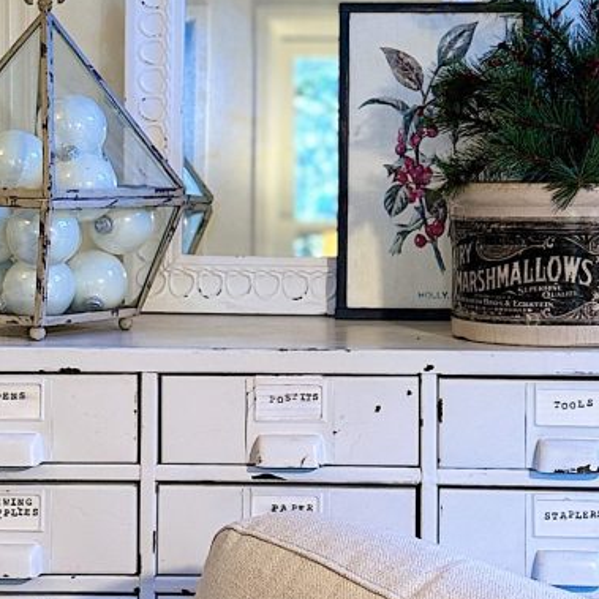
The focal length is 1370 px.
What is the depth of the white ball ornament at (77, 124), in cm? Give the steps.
Edge pixels: (80, 94), (80, 151)
True size ≈ 6.7 cm
Size in pixels = 151 − 94 = 57 px
Depth = focal length × true size / size in pixels = 1370 × 6.7 / 57 = 161.0 cm
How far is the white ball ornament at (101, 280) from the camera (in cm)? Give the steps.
Edge pixels: (98, 249), (98, 311)
True size ≈ 7.4 cm
Size in pixels = 311 − 249 = 62 px
Depth = focal length × true size / size in pixels = 1370 × 7.4 / 62 = 163.5 cm
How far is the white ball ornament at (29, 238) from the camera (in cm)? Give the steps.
Edge pixels: (5, 237), (82, 237)
True size ≈ 8.9 cm
Size in pixels = 82 − 5 = 77 px
Depth = focal length × true size / size in pixels = 1370 × 8.9 / 77 = 158.4 cm
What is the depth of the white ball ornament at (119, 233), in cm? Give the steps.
Edge pixels: (91, 232), (154, 232)
True size ≈ 7.7 cm
Size in pixels = 154 − 91 = 63 px
Depth = focal length × true size / size in pixels = 1370 × 7.7 / 63 = 167.4 cm
